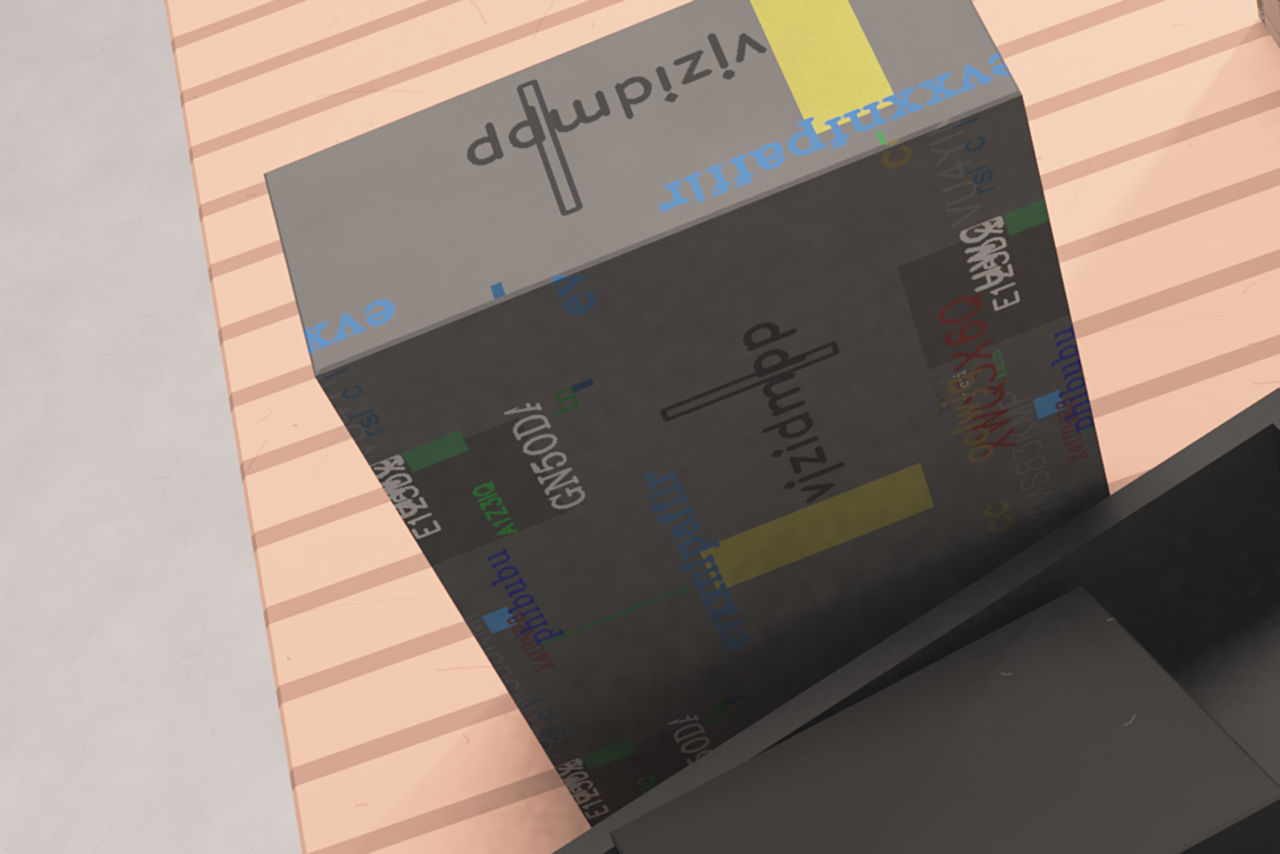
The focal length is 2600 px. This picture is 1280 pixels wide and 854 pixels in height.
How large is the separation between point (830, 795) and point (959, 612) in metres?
0.064

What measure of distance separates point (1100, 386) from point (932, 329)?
7.25 inches

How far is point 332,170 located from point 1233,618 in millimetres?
286

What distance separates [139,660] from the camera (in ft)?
6.260

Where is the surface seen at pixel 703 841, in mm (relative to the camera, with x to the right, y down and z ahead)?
(15, 100, 626)

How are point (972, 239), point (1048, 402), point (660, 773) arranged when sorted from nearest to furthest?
1. point (972, 239)
2. point (1048, 402)
3. point (660, 773)

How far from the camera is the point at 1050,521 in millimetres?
680

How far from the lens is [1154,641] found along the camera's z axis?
711 mm

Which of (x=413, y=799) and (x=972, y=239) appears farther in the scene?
(x=413, y=799)

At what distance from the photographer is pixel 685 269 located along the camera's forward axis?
570 millimetres

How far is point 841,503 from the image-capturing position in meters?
0.650

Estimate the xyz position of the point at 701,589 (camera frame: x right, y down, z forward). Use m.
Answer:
(0.016, 0.041, 0.662)

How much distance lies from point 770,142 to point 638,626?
15.3 centimetres

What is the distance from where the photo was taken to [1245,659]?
710 millimetres

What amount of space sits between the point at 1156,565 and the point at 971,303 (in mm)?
118

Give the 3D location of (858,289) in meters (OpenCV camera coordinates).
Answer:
(0.050, -0.031, 0.591)

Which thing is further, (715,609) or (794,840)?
(715,609)

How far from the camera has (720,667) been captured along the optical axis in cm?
69.0

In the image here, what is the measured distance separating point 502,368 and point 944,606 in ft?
0.484

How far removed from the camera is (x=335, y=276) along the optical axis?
57.9cm

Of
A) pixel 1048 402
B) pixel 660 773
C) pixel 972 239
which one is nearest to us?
pixel 972 239

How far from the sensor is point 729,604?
0.670 metres

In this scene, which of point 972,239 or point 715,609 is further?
point 715,609
